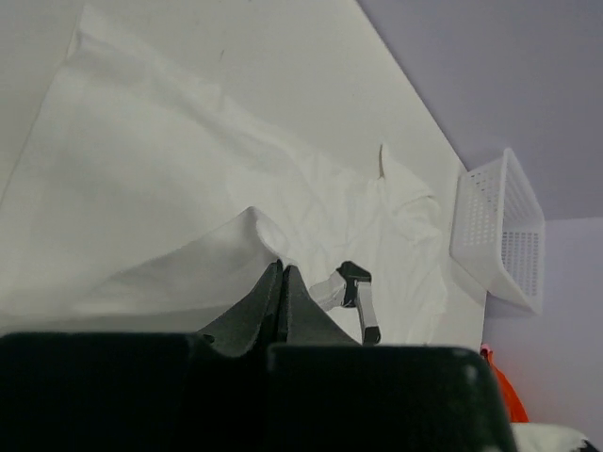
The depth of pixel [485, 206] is 27.9 inches.
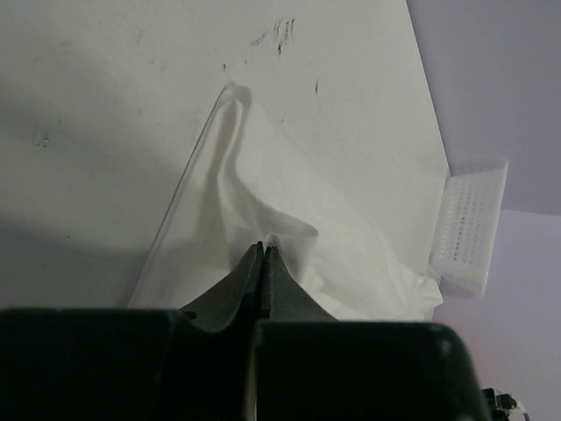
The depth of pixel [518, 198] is 32.6 inches.
